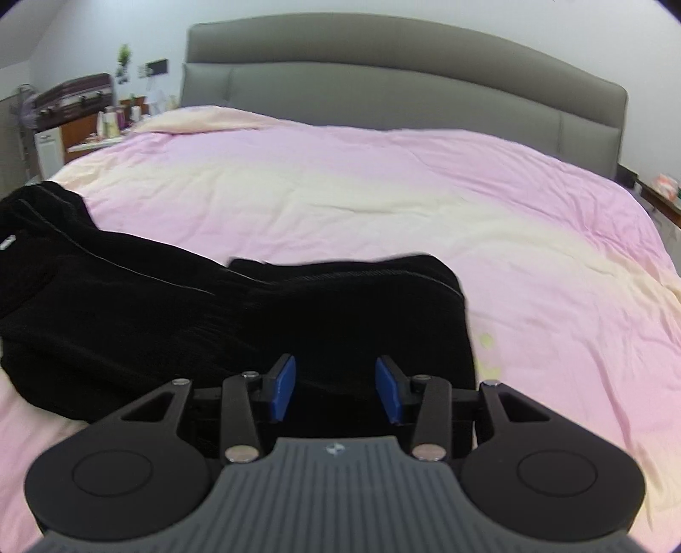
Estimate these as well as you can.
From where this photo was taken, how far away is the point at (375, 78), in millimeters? 899 millimeters
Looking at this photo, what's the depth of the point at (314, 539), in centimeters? 4 centimeters
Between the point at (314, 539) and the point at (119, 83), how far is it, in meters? 2.30 meters
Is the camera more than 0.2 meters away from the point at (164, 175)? Yep
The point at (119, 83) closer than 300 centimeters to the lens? Yep
